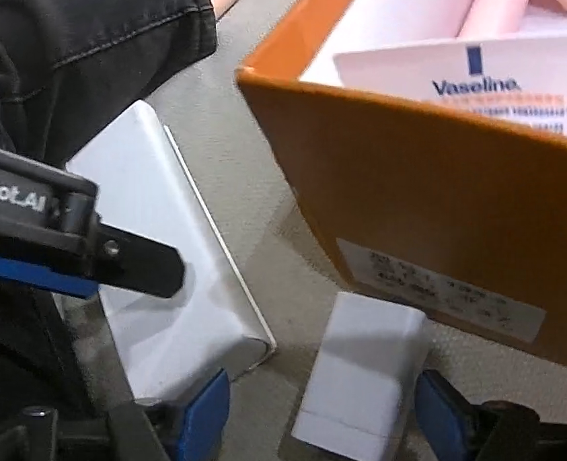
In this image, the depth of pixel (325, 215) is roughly 16cm.
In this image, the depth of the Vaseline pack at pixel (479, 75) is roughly 11cm.
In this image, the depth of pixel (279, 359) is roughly 21cm.
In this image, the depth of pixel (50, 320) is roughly 24cm.
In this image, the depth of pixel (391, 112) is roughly 10cm.
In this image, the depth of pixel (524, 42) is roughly 10cm.
